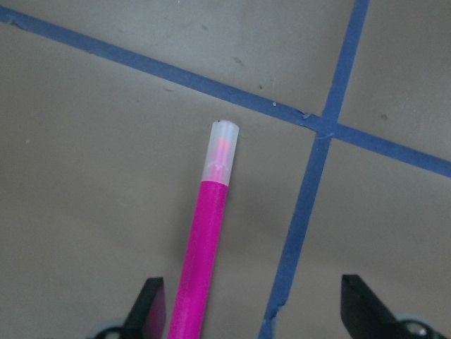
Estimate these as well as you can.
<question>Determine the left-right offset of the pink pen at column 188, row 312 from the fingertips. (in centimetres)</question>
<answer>Close to 3.1 cm to the left.</answer>
